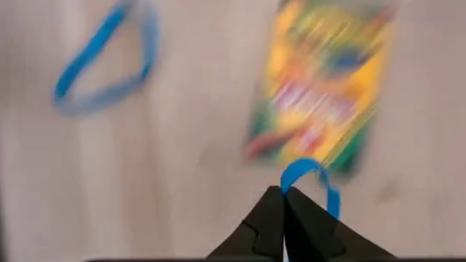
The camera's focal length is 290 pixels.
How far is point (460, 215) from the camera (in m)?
0.199
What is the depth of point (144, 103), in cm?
17.4
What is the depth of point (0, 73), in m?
0.166
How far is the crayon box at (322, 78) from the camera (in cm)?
18.5
